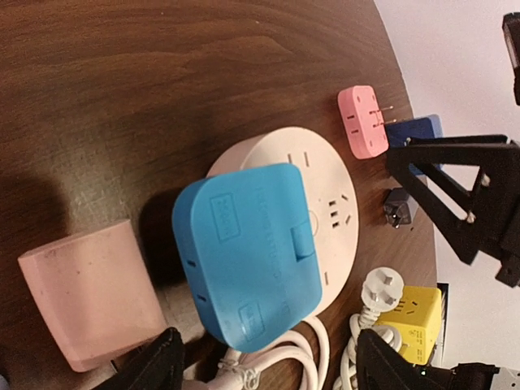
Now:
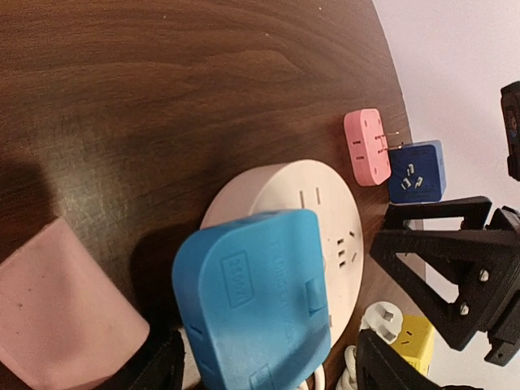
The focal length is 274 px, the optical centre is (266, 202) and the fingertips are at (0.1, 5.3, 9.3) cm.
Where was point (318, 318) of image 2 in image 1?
[306, 265]
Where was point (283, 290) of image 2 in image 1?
[269, 232]
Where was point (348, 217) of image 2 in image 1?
[340, 181]
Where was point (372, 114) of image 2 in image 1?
[365, 91]
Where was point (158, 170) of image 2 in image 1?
[162, 141]
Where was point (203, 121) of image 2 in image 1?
[201, 99]
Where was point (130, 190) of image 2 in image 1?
[139, 158]
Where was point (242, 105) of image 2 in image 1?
[236, 84]
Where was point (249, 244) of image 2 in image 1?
[235, 188]
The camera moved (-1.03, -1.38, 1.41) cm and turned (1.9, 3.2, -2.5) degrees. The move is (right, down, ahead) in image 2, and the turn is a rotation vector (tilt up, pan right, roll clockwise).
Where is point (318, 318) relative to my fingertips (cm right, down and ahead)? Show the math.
Same point in image 1: (306, 265)
Lens distortion: too large to triangulate
Estimated depth ≈ 9.6 cm
Right of the camera ≈ 1.9 cm
Down from the camera ≈ 4.4 cm
From the fingertips = (right, down, depth) − fingertips = (1.9, 4.4, 9.6) − (0.1, 5.3, 9.3) = (1.8, -0.9, 0.3) cm
Would closing now pinch that exact spot? maybe
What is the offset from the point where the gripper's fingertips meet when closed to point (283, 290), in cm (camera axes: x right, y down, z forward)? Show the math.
Same point in image 1: (269, 232)
Lens distortion: small
Corrected for the turn = (269, 232) rotated by (-1.9, -3.2, 2.5) degrees = (252, 241)
Shift in y = 241 − 290 = -49 px
Pixels from centre = 241 − 202 = 39 px
Depth = (focal length × move down − pixels from centre × move ahead) ÷ shift = (274 × (-1.38) − 39 × 1.41) ÷ (-49) = (-378.12 − 54.99) ÷ (-49) = -433.11 ÷ (-49) = 8.8 cm
Right of the camera = (x − centre x) × depth ÷ focal length = (283 − 266) × 8.8 ÷ 274 = 0.5 cm
Down from the camera = (y − centre y) × depth ÷ focal length = (290 − 202) × 8.8 ÷ 274 = 2.8 cm
From the fingertips = (right, down, depth) − fingertips = (0.5, 2.8, 8.8) − (0.1, 5.3, 9.3) = (0.4, -2.5, -0.5) cm
Would closing now pinch that exact spot? no
